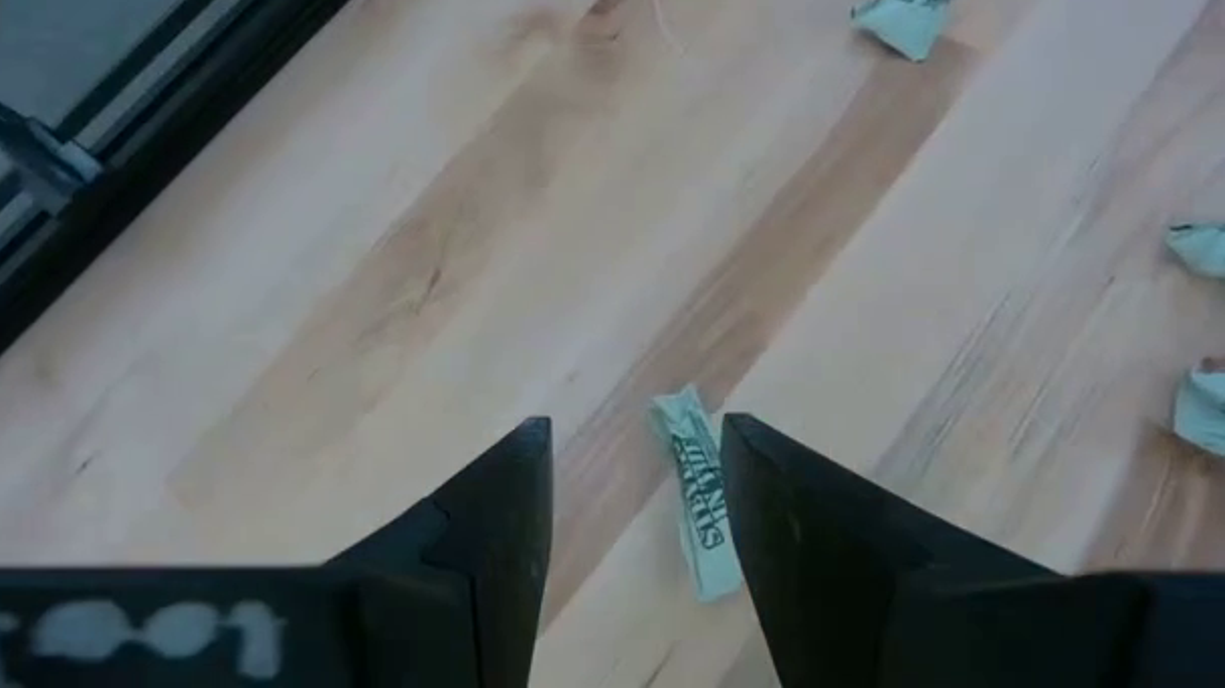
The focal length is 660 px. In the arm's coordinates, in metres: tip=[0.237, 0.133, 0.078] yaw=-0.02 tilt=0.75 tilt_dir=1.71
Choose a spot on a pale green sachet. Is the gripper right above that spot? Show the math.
Pale green sachet: at (681, 418)
Spot straight below the gripper: (663, 511)
Gap right in the picture ≈ 0.006 m
Gap up in the picture ≈ 0.026 m
Picture right, in the arm's axes = (cos(yaw), sin(yaw)) = (cos(-0.02), sin(-0.02)) = (1.000, -0.020)
Picture up, in the arm's axes = (-sin(yaw), cos(yaw)) = (0.020, 1.000)
Move = gap right * picture right + gap up * picture up = 0.006 * (1.000, -0.020) + 0.026 * (0.020, 1.000) = (0.007, 0.026) m
Target = tip + move = (0.237, 0.133) + (0.007, 0.026) = (0.244, 0.159) m
Distance to move = sqrt(0.007^2 + 0.026^2) = 0.027 m
Lined up (within 0.02 m)? 0.027 >= 0.02, so no
